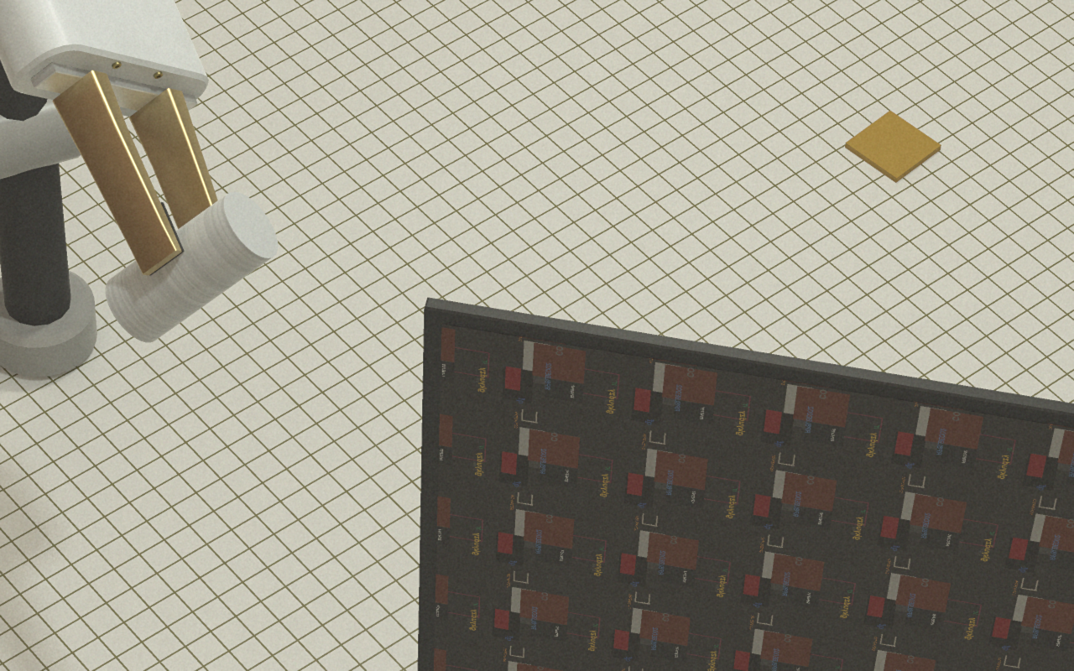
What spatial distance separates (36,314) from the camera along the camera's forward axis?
2.20m

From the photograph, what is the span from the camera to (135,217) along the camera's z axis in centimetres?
176.3

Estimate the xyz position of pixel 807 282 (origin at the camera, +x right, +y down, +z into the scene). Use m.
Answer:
(0.174, -0.034, 2.306)

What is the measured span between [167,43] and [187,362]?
1.440 ft

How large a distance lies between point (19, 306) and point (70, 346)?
0.134 feet

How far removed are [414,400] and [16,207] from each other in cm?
27.7

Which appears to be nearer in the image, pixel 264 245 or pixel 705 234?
pixel 264 245

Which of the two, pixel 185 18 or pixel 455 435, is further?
pixel 185 18

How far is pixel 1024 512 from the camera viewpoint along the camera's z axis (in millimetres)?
1737

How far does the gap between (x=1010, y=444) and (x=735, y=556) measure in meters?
0.17

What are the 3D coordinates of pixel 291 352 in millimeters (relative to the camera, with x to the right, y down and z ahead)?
(-154, 11, 2250)

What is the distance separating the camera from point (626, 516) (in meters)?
1.80

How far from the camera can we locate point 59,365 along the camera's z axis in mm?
2220

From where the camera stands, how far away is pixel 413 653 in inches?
82.50

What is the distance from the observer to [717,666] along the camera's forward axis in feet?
6.14

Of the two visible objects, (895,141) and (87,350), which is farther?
(895,141)

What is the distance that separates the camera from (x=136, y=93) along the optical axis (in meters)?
1.82

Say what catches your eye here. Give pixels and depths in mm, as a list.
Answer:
- tile (893, 146): 2385 mm
